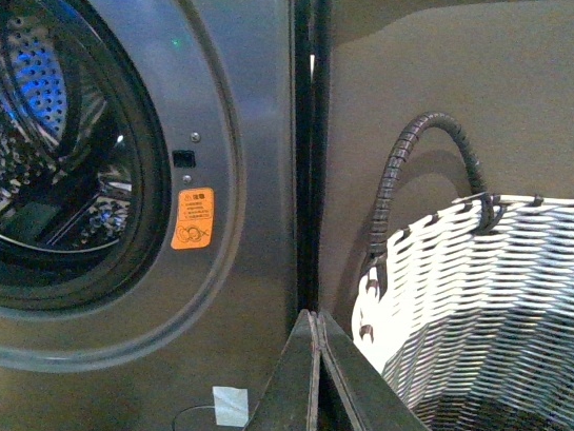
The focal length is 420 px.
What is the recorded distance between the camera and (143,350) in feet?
1.501

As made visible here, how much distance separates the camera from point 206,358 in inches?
17.82

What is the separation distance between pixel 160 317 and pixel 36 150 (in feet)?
1.884

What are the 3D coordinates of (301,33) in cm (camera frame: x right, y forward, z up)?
(1.0, 30.8, 13.3)

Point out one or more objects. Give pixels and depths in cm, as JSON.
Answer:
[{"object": "brown wall", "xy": [458, 63], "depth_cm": 30.9}, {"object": "dark looped handle", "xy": [416, 129], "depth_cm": 27.4}, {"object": "basket", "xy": [500, 286], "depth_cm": 39.3}]

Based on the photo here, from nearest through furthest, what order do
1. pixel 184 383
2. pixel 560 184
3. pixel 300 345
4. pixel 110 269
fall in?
pixel 300 345 < pixel 560 184 < pixel 110 269 < pixel 184 383

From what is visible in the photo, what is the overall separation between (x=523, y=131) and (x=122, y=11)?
310 mm

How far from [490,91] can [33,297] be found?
0.496 meters

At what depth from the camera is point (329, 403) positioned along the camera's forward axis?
3.03 inches

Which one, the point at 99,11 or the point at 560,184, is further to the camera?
the point at 560,184

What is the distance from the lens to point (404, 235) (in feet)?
0.986

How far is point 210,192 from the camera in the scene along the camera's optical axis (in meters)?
0.354

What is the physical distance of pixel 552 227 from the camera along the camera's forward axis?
36.2cm

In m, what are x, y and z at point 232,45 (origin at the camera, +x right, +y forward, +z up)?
(-0.038, 0.293, 0.118)

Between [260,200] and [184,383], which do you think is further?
[184,383]

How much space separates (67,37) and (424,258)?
32.0cm

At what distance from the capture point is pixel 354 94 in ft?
1.075

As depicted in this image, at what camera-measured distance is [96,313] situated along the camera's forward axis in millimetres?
443
